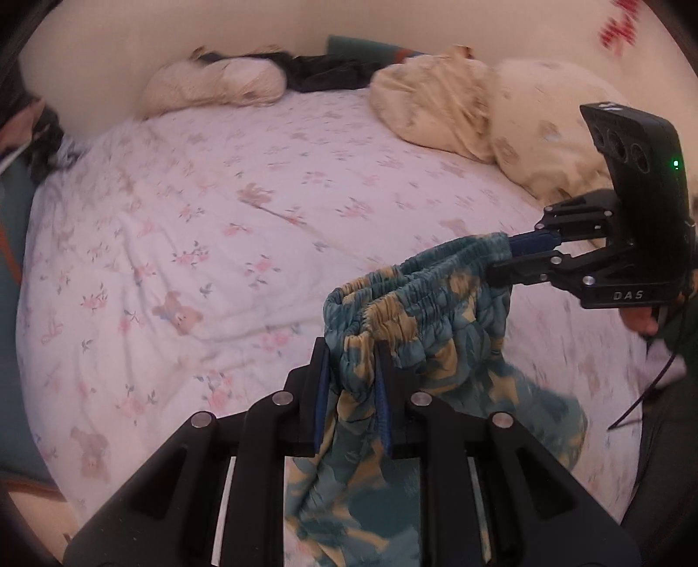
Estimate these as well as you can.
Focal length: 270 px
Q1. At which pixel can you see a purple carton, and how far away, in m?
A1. I can't spot any purple carton.

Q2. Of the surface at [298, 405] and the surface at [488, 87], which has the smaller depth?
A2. the surface at [298, 405]

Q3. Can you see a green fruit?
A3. No.

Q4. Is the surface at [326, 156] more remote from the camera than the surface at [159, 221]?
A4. Yes.

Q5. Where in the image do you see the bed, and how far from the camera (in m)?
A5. [218, 218], 0.363 m

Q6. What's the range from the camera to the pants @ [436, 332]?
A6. Approximately 0.159 m.

